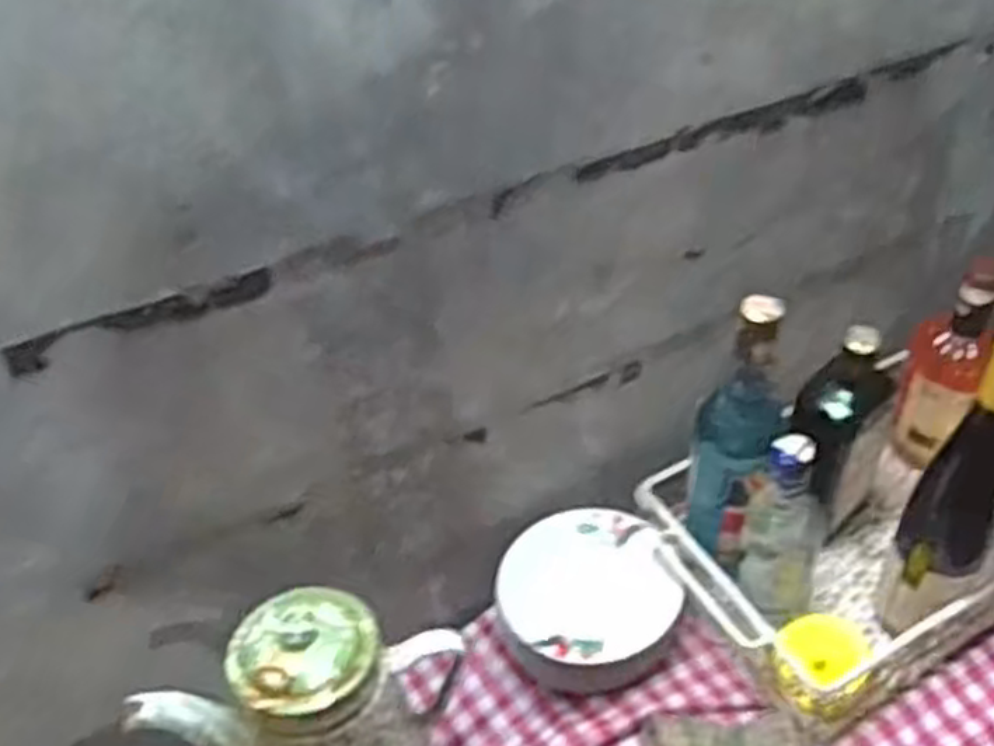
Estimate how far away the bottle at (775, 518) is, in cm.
82.9
